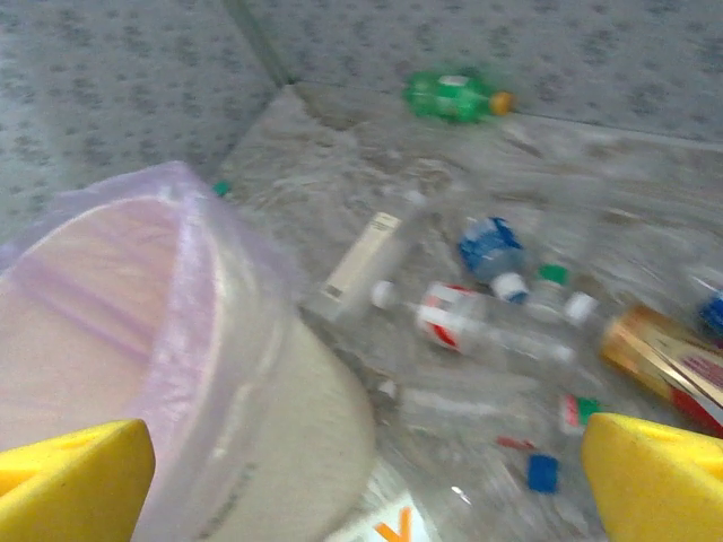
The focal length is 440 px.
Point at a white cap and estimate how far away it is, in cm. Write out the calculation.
Location: (508, 285)
Opposite edges: (493, 291), (523, 280)
Size in pixels = sqrt((523 - 493)**2 + (291 - 280)**2) = 32 px
Physical size ~ 3.2 cm
Depth = focal length * physical size / size in pixels = 440 * 3.2 / 32 = 44.0 cm
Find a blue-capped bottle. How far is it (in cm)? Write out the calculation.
Location: (490, 251)
Opposite edges: (487, 217), (495, 295)
Size in pixels = sqrt((495 - 487)**2 + (295 - 217)**2) = 78 px
Physical size ~ 8.6 cm
Depth = focal length * physical size / size in pixels = 440 * 8.6 / 78 = 48.5 cm
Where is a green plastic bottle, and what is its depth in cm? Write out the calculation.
Location: (458, 98)
Opposite edges: (403, 95), (513, 100)
Size in pixels = sqrt((513 - 403)**2 + (100 - 95)**2) = 110 px
Physical size ~ 16.3 cm
Depth = focal length * physical size / size in pixels = 440 * 16.3 / 110 = 65.2 cm
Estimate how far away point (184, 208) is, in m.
0.269
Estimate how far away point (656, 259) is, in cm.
45.7
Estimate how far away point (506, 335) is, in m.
0.435
